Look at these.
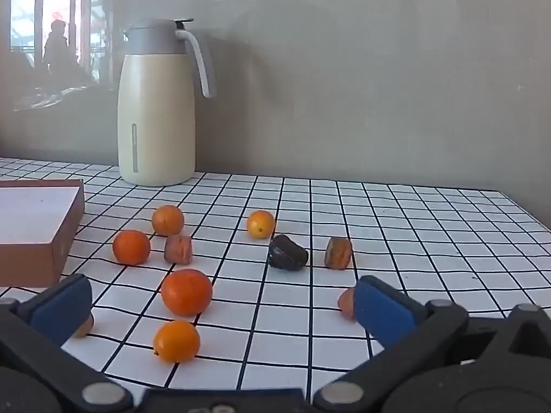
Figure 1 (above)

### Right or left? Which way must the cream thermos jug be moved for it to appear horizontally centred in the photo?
Right

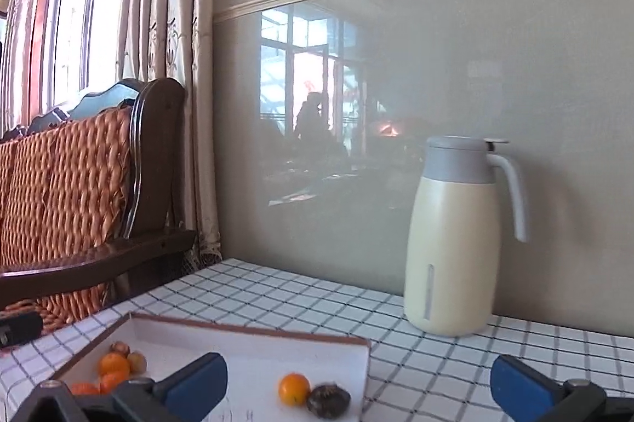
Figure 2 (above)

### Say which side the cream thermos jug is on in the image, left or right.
Right

